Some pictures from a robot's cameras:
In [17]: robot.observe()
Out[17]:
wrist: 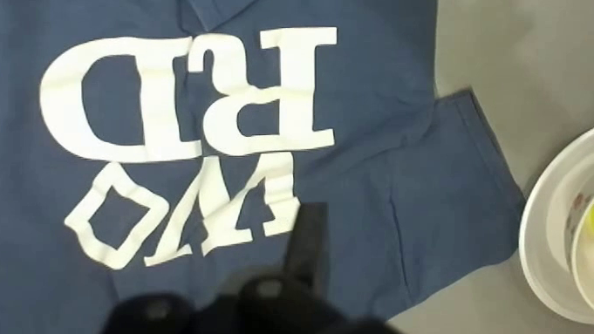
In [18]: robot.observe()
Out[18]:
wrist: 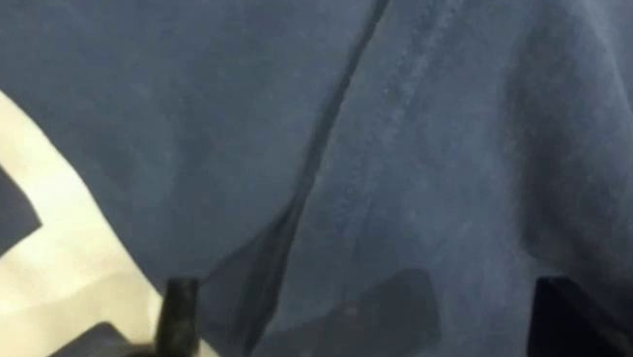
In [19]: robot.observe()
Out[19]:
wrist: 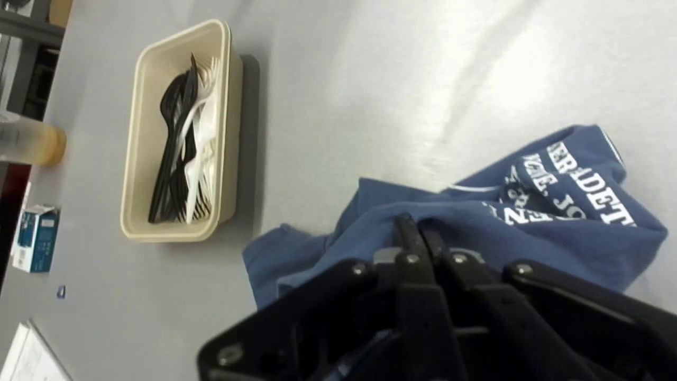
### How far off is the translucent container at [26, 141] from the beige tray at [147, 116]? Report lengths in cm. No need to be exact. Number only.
27

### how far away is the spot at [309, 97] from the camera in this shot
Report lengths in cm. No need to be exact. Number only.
37

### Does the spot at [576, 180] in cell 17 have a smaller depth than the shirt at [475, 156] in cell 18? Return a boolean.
false

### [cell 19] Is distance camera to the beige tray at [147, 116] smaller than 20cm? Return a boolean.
false

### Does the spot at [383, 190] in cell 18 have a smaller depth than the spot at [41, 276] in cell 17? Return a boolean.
true

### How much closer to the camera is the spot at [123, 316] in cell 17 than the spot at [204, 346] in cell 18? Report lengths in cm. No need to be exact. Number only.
7

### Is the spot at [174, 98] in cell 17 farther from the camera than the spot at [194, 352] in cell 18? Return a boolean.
true

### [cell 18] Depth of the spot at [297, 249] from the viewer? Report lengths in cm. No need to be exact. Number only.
19

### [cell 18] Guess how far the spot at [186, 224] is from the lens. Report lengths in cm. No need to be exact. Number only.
19

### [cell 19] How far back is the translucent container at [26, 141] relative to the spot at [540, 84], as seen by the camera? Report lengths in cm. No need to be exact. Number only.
31

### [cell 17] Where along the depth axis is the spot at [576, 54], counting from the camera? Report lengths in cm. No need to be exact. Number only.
56

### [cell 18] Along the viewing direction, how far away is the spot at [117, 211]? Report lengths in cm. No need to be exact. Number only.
18

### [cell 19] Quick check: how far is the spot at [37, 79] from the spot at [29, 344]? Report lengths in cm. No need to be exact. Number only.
55

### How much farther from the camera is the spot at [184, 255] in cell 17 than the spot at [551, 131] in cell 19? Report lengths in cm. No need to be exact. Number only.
34

